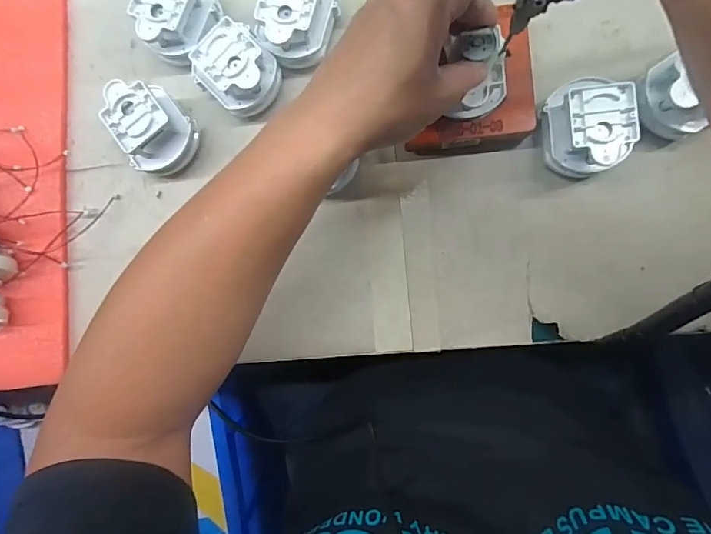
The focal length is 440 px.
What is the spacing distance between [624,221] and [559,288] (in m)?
0.072

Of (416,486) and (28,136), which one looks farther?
(28,136)

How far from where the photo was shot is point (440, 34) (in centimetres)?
24.3

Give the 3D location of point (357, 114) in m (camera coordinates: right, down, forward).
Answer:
(0.001, -0.081, 0.235)

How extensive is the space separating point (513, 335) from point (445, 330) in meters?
0.054

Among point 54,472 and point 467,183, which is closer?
point 54,472

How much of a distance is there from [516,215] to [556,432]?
16.7 centimetres

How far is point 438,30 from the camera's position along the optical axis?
0.240 metres

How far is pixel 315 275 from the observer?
370 mm

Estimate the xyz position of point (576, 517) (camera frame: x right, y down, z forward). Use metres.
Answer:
(0.109, 0.124, 0.222)

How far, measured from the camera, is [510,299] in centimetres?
36.5

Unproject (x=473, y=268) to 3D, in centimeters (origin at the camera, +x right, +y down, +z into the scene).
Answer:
(9.8, 0.1, 36.9)

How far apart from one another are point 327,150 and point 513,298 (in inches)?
8.34

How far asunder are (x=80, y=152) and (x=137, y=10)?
13.7 centimetres

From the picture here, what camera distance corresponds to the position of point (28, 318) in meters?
0.394

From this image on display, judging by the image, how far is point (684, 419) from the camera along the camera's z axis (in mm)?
811

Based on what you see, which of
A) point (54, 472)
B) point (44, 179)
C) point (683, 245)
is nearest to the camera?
point (54, 472)

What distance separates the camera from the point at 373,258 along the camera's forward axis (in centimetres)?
37.2

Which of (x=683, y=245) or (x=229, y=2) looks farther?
(x=229, y=2)

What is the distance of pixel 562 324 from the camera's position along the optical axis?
0.358 meters

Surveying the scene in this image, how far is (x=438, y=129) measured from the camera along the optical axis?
1.138ft

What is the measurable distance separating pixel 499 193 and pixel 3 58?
46.3 centimetres

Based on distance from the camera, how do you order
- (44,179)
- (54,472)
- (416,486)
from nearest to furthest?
(54,472) < (416,486) < (44,179)
